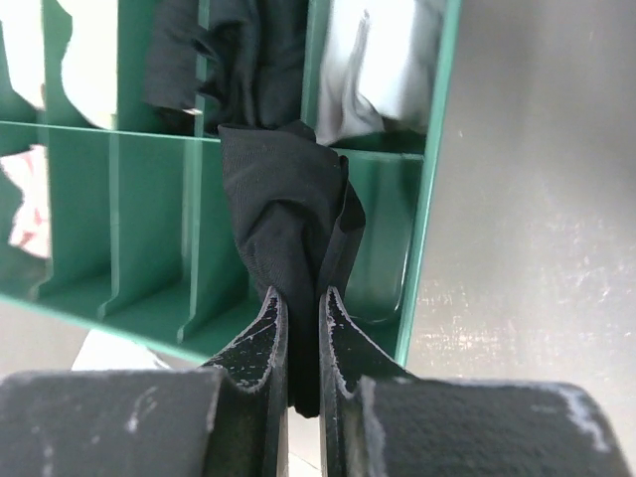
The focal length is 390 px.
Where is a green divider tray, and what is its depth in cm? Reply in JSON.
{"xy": [144, 267], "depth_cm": 26.0}
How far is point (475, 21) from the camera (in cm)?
21.1
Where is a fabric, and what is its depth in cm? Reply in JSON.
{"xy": [25, 169], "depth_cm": 27.8}
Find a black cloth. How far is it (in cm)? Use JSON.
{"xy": [296, 211], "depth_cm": 12.7}
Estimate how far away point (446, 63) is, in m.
0.144
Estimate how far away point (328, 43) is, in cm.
18.4
